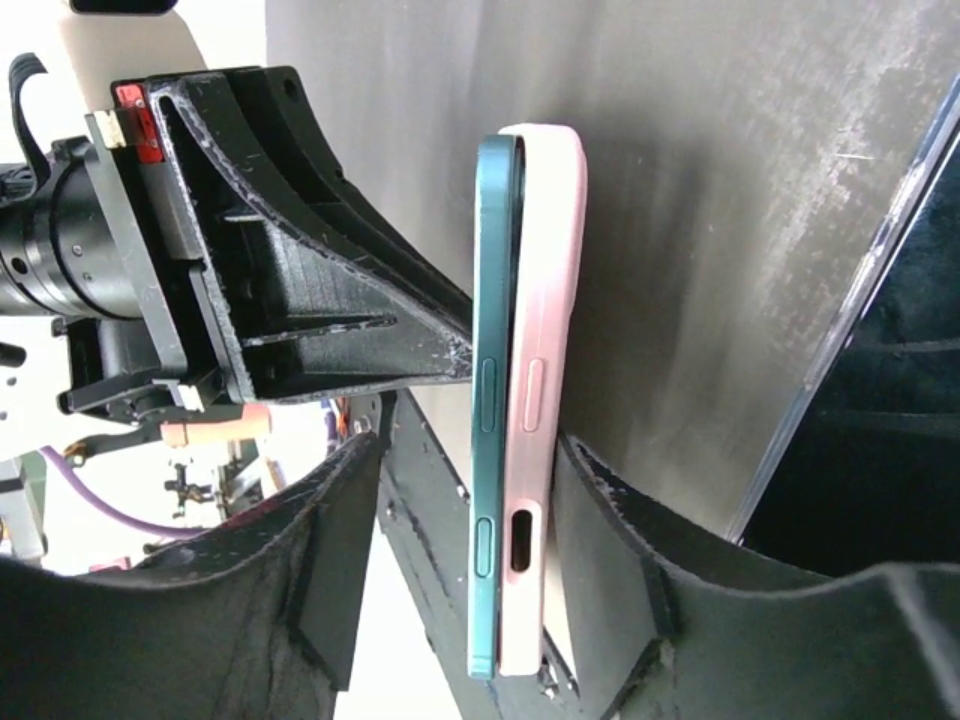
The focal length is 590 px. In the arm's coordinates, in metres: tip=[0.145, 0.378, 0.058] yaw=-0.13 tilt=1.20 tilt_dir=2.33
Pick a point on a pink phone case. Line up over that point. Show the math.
Pink phone case: at (555, 186)
Going straight down, the gripper lands at: (605, 418)
Offset right in the image ≈ 0.025 m, after correcting for the viewing angle (in raw pixels, the point is left of the landing spot)
Offset up in the image ≈ 0.062 m
Image right, in the arm's axes = (cos(yaw), sin(yaw)) = (cos(-0.13), sin(-0.13)) = (0.992, -0.130)
Image up, in the arm's axes = (-sin(yaw), cos(yaw)) = (0.130, 0.992)
Move = offset right × image right + offset up × image up = 0.025 × (0.992, -0.130) + 0.062 × (0.130, 0.992) = (0.033, 0.058) m
Goal = tip + move = (0.145, 0.378) + (0.033, 0.058) = (0.178, 0.436) m
Length of the move = √(0.033² + 0.058²) = 0.067 m
Already lined up (within 0.02 m)? 0.067 ≥ 0.02, so no
